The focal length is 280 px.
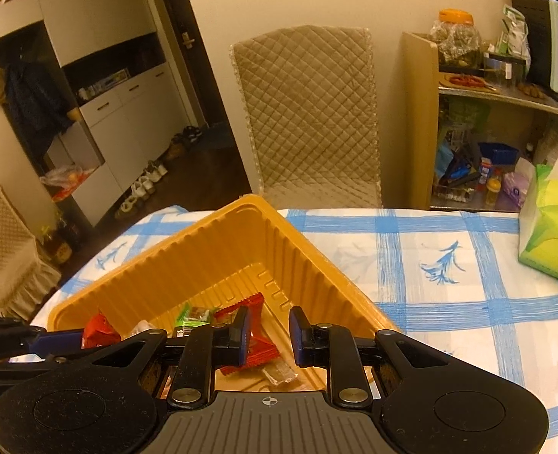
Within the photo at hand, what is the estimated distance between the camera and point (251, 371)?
21.5 cm

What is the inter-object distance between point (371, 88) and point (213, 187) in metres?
1.438

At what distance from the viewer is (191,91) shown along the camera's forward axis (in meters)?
2.663

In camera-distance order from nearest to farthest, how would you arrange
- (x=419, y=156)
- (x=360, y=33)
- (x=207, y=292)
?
1. (x=207, y=292)
2. (x=360, y=33)
3. (x=419, y=156)

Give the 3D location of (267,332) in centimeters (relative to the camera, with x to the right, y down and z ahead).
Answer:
(-1.0, 9.4, 24.3)

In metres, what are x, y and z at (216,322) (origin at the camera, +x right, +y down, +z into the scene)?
(-0.056, 0.085, 0.241)

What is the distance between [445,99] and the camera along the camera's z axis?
0.819 meters

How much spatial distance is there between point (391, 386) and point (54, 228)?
2333mm

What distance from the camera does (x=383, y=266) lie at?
0.271m

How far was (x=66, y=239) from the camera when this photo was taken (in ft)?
5.598

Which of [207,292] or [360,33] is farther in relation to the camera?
[360,33]

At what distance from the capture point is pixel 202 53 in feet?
7.874

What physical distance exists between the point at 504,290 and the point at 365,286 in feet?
0.492

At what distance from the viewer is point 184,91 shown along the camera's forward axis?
2586 mm

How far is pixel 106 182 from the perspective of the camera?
6.103ft

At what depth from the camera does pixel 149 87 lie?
7.143ft

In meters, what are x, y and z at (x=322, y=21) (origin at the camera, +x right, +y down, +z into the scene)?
(0.156, -0.712, 0.793)

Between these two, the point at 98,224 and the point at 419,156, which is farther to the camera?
the point at 98,224

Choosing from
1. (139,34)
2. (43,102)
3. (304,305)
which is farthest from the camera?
(139,34)

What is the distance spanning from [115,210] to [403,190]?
201.5cm

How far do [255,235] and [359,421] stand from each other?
0.817 feet

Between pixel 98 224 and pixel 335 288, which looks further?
pixel 98 224

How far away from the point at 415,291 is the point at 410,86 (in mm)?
808
